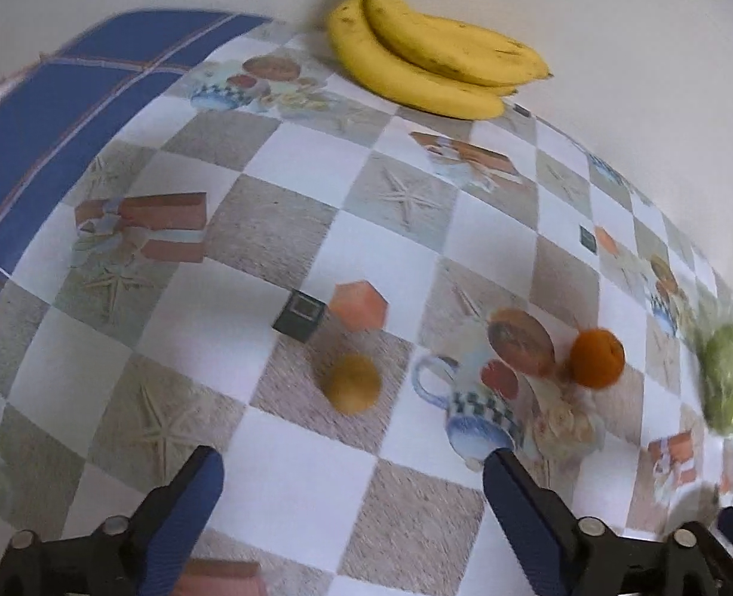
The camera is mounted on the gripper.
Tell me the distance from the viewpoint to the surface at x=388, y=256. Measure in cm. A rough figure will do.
The camera is 21 centimeters from the surface at x=388, y=256.
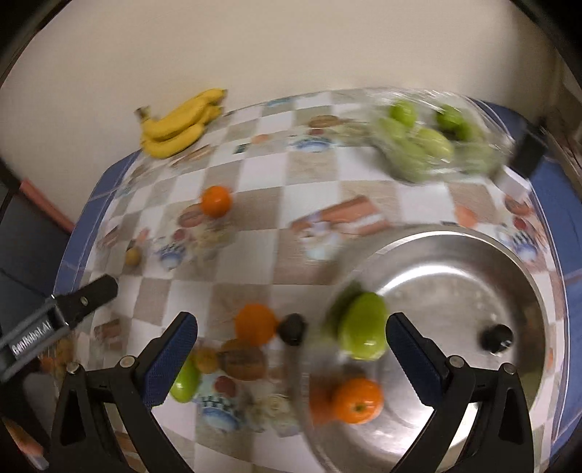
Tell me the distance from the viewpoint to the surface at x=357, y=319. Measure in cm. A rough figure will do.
The camera is 15 centimeters from the surface at x=357, y=319.
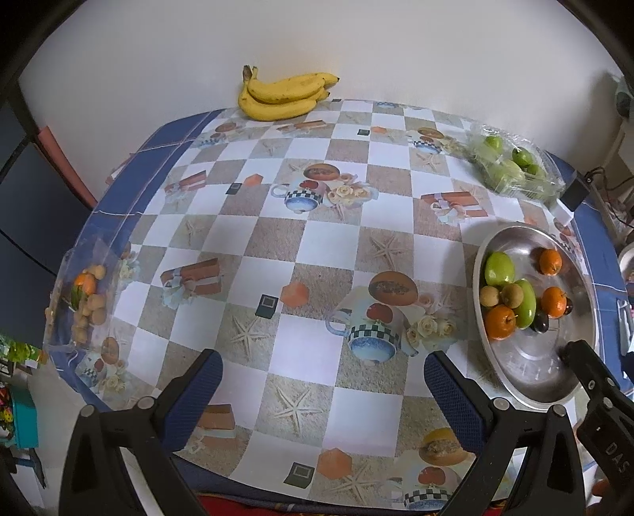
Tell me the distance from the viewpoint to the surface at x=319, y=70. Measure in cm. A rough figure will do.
The camera is 40 centimeters from the surface at x=319, y=70.
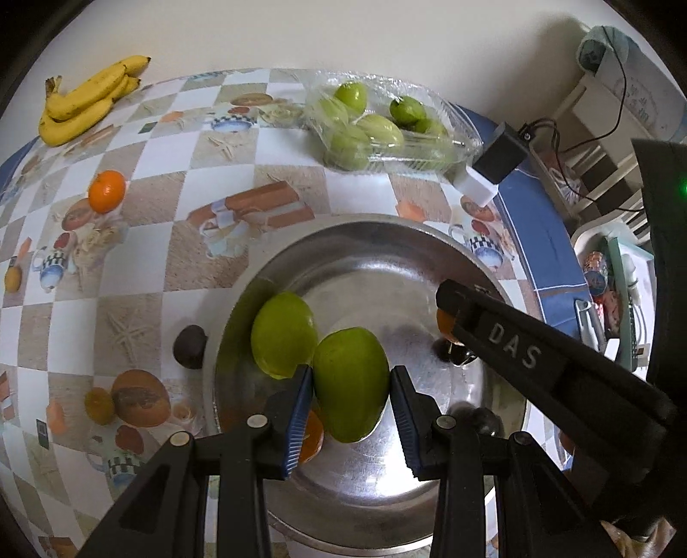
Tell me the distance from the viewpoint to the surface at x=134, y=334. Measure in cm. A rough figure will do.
The camera is 14 centimeters from the surface at x=134, y=334.
